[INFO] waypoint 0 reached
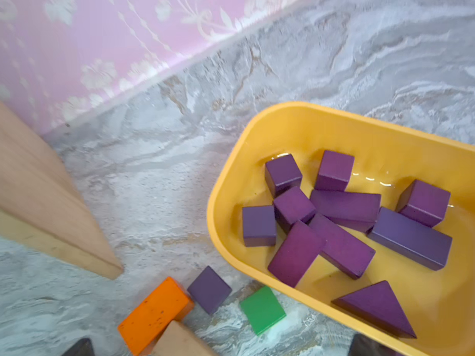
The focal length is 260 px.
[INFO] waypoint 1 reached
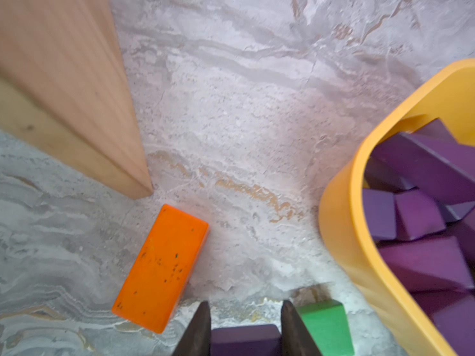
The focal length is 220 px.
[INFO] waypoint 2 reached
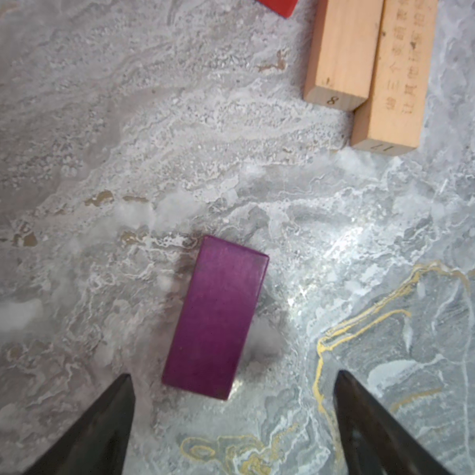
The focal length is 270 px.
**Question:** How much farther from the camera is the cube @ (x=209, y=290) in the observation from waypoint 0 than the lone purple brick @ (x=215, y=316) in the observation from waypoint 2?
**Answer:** 13.0 centimetres.

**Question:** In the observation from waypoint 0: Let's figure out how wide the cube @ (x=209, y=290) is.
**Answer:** 3.2 centimetres.

